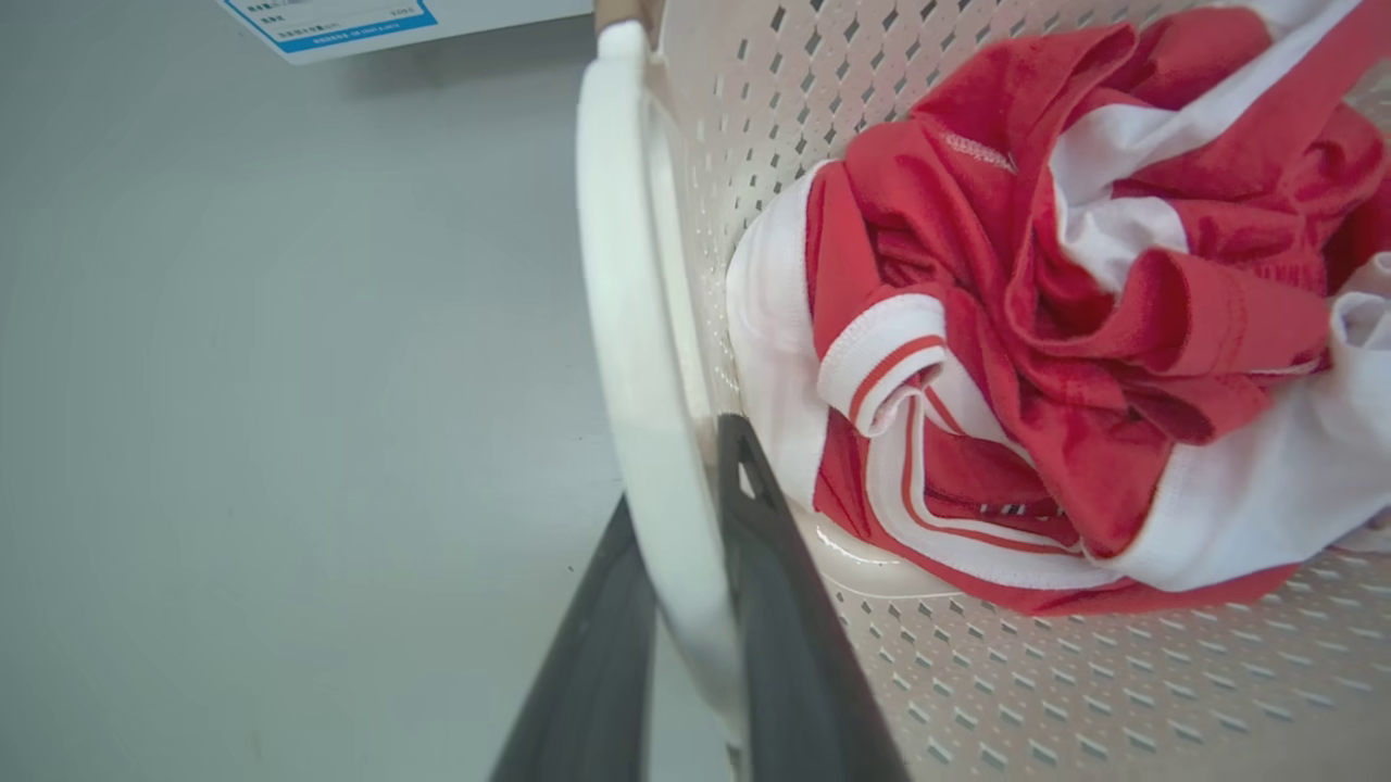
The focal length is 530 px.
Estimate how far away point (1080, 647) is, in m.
0.174
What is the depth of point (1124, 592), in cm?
17.5
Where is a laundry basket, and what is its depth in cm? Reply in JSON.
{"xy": [832, 55], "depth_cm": 16.0}
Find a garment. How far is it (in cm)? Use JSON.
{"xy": [1040, 332], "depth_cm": 16.2}
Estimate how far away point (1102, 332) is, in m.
0.141
